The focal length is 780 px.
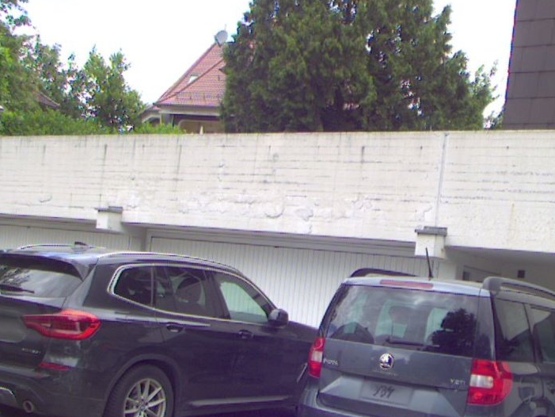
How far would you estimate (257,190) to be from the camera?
1090cm

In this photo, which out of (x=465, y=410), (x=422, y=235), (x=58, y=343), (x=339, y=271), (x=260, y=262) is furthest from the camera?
(x=260, y=262)

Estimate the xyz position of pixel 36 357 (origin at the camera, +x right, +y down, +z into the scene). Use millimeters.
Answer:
(-1873, 1118, 6120)

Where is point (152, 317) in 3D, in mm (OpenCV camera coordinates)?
(-1077, 908, 6780)

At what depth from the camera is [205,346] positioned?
282 inches

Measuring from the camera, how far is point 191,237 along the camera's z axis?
485 inches

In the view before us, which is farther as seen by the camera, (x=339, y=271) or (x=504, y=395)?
(x=339, y=271)

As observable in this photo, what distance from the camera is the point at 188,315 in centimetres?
701

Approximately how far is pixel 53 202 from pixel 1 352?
719 cm

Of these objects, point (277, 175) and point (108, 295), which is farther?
point (277, 175)

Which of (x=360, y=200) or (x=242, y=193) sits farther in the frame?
(x=242, y=193)

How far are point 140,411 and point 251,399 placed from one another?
1.55m

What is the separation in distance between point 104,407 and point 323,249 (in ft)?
17.1

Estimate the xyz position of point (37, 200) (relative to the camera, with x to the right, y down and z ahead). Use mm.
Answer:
(-3991, -106, 13499)

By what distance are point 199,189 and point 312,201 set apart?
1.93m

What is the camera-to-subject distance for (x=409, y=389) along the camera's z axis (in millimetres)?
5089

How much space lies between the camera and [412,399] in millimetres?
4990

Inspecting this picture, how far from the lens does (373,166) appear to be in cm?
995

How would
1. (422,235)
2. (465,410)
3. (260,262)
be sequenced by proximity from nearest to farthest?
(465,410)
(422,235)
(260,262)

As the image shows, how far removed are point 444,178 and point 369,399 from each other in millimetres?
4669

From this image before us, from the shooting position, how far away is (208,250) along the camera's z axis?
39.6 ft

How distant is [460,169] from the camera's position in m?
9.26

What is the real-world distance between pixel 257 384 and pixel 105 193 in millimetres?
5765
